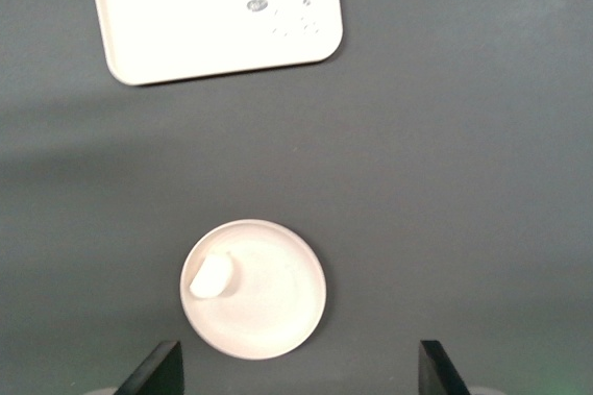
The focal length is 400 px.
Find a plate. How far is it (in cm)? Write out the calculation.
Position in the image: (253, 290)
Edges: (180, 289), (325, 289)
Size in the image = 325 - 180 = 145 px
Real size ~ 20.4 cm
Distance = focal length * real size / size in the image = 400 * 20.4 / 145 = 56.3 cm
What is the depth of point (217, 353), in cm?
59.0
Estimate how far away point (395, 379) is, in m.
0.588
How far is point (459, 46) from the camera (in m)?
0.510
